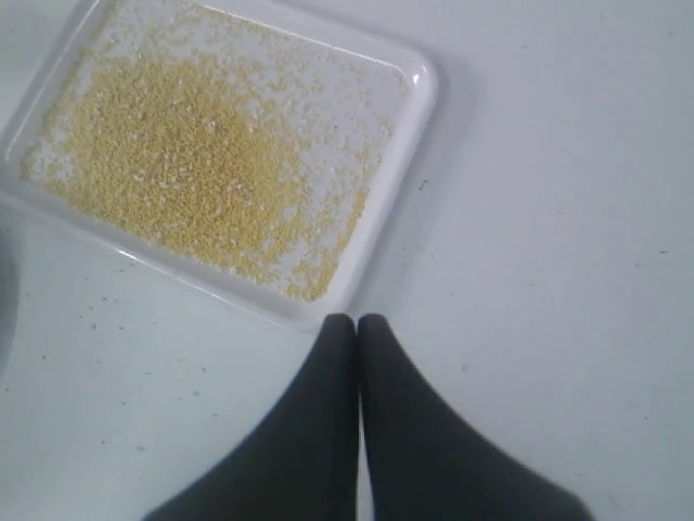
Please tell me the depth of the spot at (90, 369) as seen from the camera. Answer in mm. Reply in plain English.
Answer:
Roughly 323 millimeters from the viewpoint.
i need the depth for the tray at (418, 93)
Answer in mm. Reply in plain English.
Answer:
338 millimeters from the camera.
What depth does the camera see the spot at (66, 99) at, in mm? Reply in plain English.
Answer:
The camera is 364 millimeters from the spot at (66, 99).
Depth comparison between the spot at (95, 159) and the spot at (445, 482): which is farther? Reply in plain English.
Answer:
The spot at (95, 159) is farther.
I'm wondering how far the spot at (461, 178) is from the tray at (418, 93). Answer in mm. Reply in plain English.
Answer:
Just about 62 millimeters.
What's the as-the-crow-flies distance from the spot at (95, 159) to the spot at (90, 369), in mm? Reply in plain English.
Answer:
Around 133 millimeters, point to point.
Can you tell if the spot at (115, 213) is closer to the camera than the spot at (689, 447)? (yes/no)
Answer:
No
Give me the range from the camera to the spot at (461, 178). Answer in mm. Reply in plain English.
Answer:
Close to 326 millimeters.
